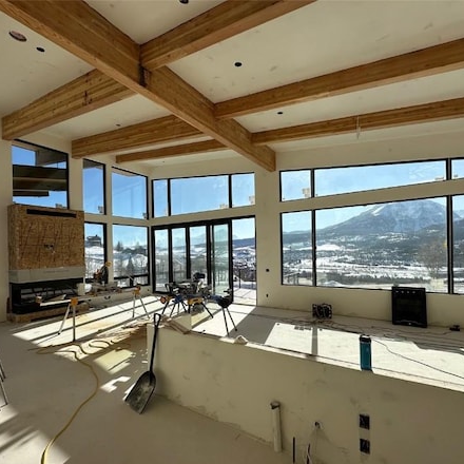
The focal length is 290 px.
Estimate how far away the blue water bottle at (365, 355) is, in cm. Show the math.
Edges: (365, 335), (365, 370)
Physical span ≈ 22.8 cm
Apparent span = 370 − 335 = 35 px
Depth = focal length × physical span / apparent span = 290 × 22.8 / 35 = 188.9 cm
